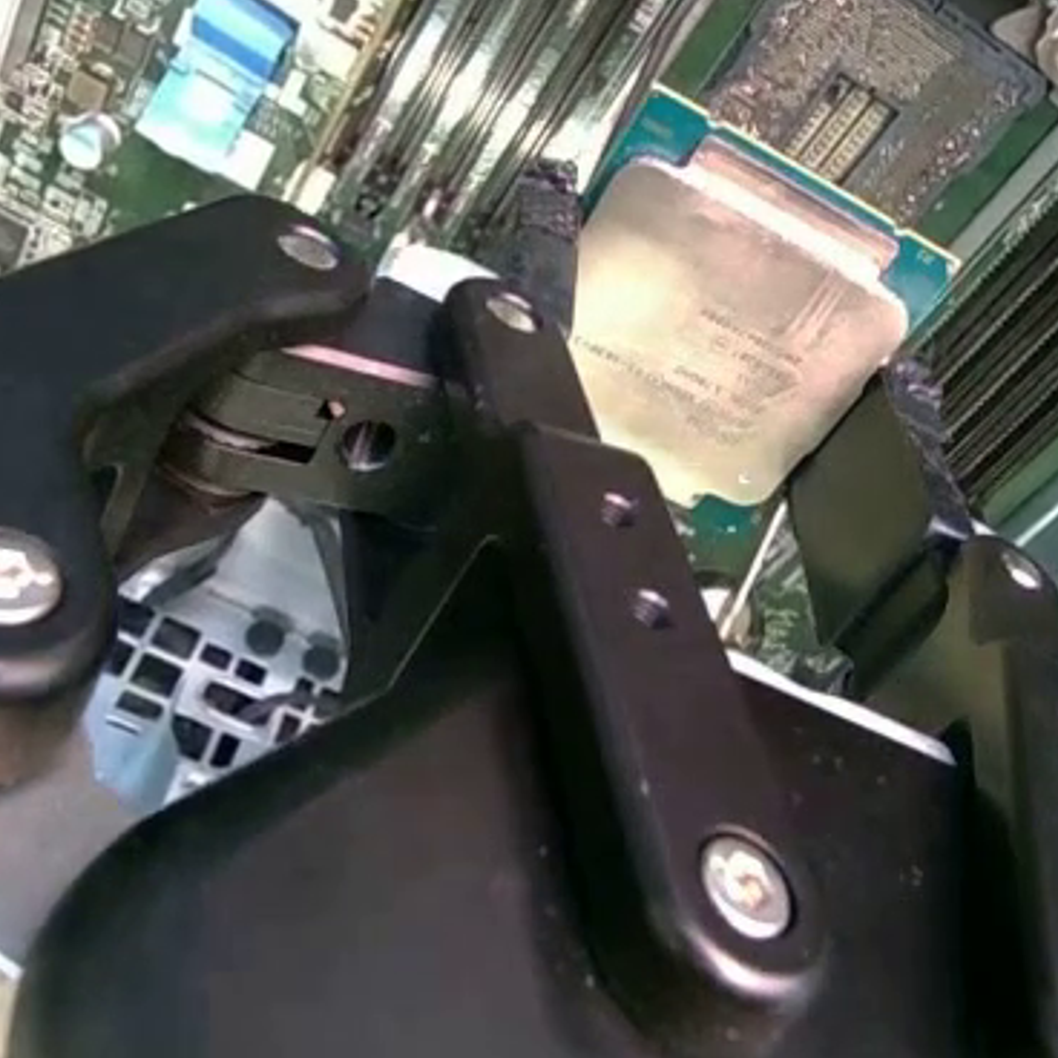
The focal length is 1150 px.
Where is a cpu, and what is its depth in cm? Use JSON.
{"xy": [766, 291], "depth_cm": 14.1}
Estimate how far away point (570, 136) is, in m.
0.21
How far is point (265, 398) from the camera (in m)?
0.10
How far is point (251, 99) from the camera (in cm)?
21.3
